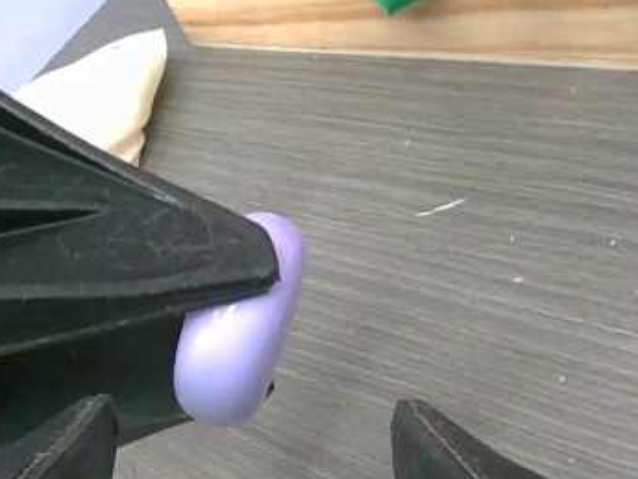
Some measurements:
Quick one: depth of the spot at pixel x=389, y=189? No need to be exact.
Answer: 39 centimetres
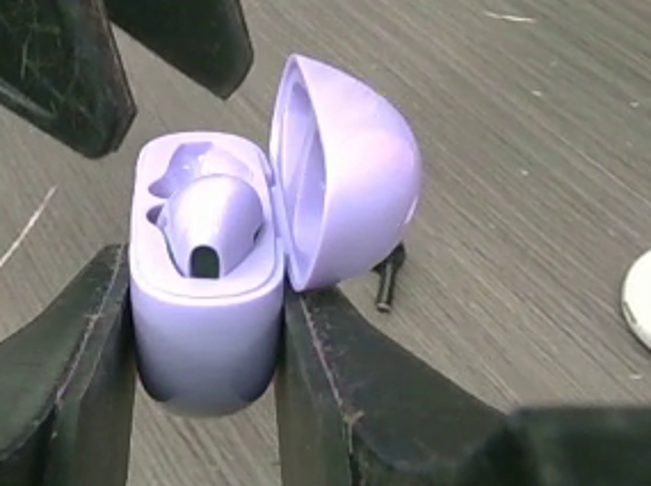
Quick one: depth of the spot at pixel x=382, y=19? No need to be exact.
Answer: 47 centimetres
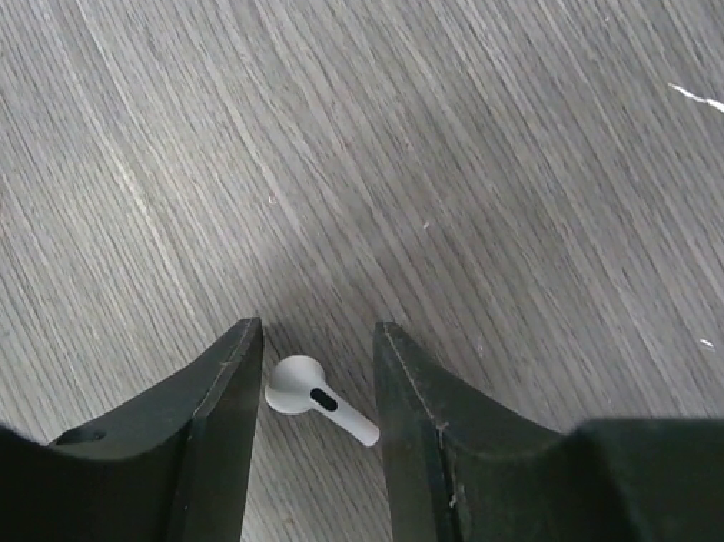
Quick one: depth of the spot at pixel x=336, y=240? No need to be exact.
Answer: 15 centimetres
